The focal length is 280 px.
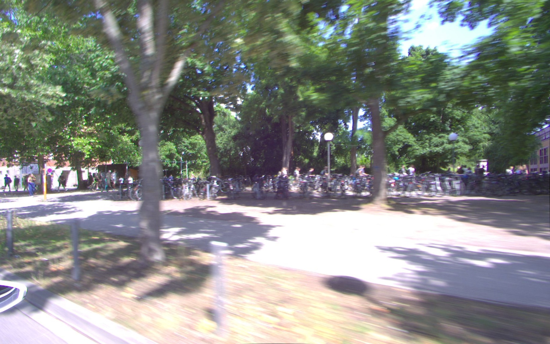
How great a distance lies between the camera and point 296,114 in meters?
10.9

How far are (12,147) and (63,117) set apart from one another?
16.6 m

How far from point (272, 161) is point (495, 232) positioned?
24.0m

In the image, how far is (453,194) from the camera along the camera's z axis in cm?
1598

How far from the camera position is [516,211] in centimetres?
901

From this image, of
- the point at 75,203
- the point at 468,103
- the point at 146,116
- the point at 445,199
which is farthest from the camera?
the point at 75,203

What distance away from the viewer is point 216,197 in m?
14.4

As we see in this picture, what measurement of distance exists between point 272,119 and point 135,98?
25.7 m

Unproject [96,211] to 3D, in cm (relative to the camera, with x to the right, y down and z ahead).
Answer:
(-683, 127, 1076)

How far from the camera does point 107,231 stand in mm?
7118

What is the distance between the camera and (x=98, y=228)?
7550 millimetres

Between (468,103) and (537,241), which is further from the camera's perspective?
(468,103)

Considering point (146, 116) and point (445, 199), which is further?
point (445, 199)

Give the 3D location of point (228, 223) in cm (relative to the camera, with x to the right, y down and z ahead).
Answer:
(-129, 123, 775)

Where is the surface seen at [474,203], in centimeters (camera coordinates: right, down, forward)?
(793, 99, 1118)

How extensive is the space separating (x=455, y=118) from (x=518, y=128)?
54.1 feet

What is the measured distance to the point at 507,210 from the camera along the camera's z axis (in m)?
9.12

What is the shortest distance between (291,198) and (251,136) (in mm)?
14849

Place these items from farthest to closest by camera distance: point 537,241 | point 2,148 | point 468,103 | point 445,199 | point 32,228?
point 2,148
point 445,199
point 468,103
point 32,228
point 537,241

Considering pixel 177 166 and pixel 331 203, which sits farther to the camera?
pixel 177 166

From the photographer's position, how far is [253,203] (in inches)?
467

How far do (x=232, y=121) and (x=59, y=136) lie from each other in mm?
17862

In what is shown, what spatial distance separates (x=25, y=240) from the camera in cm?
628
